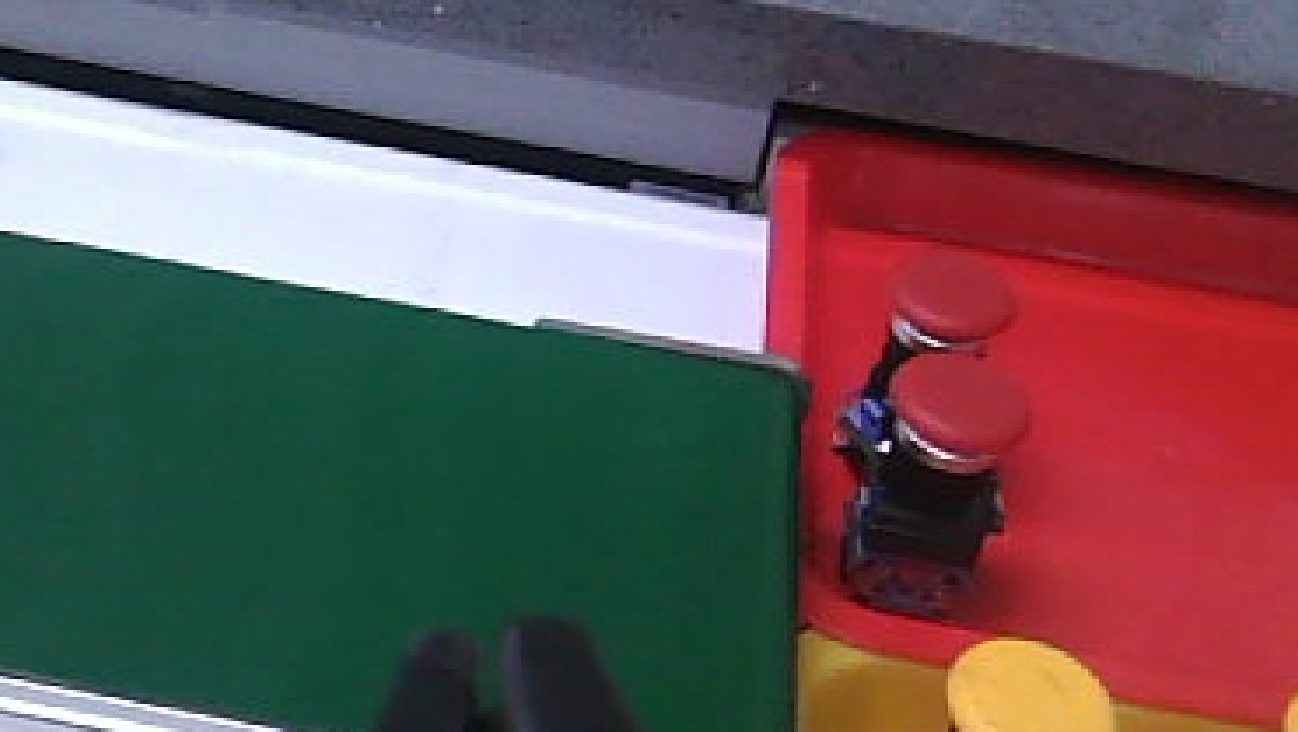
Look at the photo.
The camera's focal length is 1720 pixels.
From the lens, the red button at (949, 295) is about 51 cm away.
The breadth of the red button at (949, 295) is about 4 cm.
